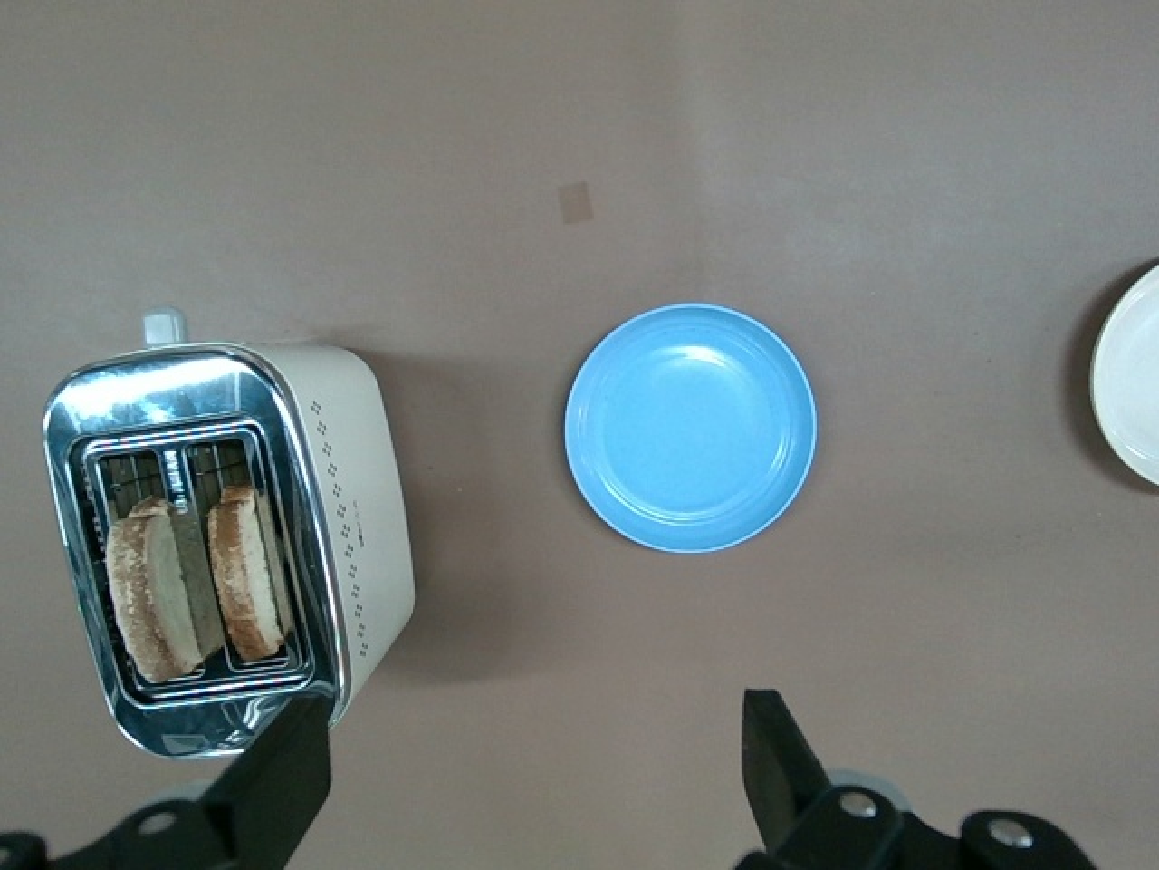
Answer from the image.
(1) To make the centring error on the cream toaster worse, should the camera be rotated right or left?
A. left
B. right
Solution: B.
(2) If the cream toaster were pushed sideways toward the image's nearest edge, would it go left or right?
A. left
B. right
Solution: A.
